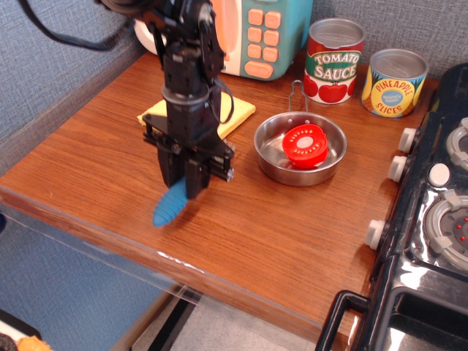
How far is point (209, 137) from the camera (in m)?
0.399
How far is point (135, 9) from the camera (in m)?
0.262
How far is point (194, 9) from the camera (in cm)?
31.1
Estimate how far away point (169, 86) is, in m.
0.366
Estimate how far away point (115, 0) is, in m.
0.259
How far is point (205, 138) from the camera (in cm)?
39.8
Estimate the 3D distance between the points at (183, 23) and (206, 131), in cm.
11.9
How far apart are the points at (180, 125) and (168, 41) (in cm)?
7.0
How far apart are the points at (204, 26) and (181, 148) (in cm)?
12.7
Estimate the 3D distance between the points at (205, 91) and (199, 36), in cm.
5.0
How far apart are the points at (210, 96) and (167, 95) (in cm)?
4.0
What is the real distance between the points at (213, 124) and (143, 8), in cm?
16.2
